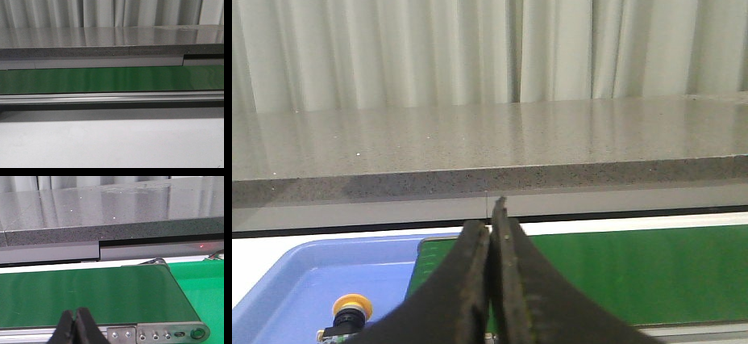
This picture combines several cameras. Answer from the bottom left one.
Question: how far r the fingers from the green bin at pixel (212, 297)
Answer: Approx. 0.393m

